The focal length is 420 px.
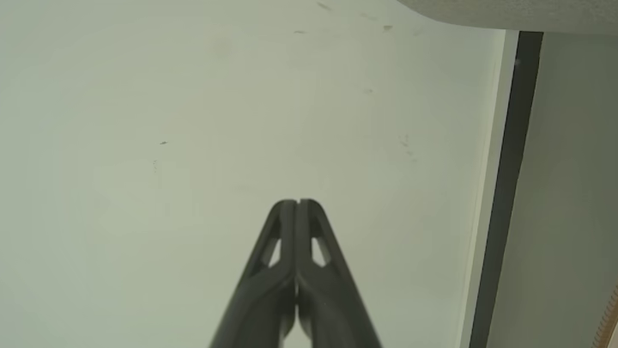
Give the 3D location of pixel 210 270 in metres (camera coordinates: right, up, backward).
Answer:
(-0.175, -0.170, -0.736)

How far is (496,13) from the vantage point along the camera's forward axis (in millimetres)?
317

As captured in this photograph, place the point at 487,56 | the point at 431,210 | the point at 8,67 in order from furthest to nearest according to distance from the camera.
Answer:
the point at 431,210 > the point at 487,56 > the point at 8,67

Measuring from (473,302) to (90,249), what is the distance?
72.0 centimetres

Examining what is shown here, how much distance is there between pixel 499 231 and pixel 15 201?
816 millimetres

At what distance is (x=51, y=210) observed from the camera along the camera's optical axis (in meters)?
0.650

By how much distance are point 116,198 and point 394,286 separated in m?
0.521

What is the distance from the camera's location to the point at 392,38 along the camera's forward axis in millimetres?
628

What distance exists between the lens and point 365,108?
664mm

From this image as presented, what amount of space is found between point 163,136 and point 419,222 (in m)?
0.457

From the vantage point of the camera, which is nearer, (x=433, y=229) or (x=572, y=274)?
(x=572, y=274)

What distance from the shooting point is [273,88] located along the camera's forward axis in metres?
0.633

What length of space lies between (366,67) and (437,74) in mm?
112

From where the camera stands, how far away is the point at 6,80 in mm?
576

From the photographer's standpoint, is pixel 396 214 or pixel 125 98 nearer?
pixel 125 98

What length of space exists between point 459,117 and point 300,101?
0.260 m

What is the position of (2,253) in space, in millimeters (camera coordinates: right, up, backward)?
(-493, -128, -663)

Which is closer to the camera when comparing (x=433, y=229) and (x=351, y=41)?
(x=351, y=41)

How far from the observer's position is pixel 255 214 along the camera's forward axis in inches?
27.84

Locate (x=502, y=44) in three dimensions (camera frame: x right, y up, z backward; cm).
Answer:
(29.4, 19.7, -64.8)

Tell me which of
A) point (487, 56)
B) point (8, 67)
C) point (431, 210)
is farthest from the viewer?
point (431, 210)

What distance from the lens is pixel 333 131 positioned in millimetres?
671

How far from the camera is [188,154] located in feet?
2.143
